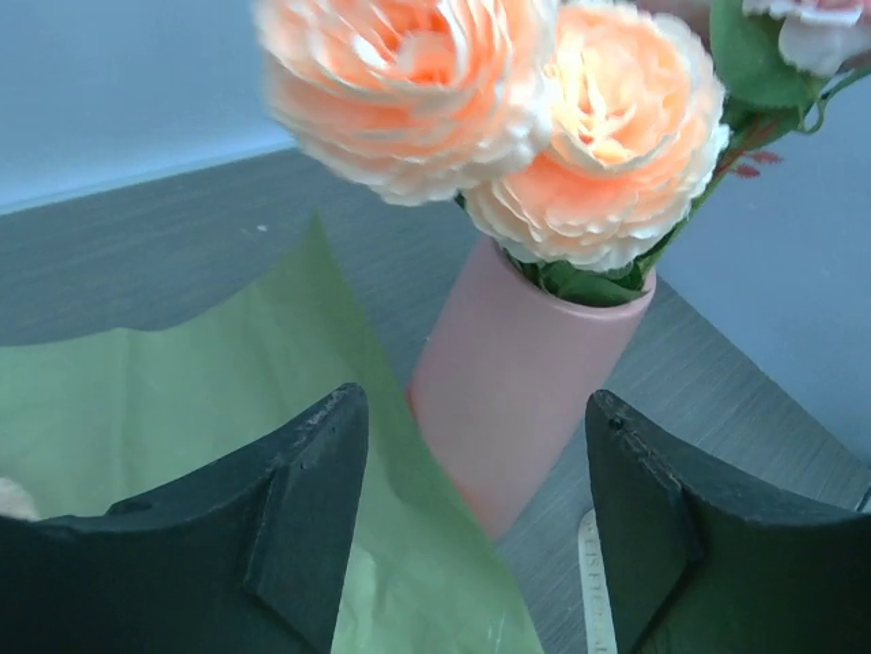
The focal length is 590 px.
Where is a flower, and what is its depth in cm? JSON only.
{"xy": [402, 78], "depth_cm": 12.0}
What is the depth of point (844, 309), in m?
0.620
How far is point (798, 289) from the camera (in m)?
0.648
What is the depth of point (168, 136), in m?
0.607
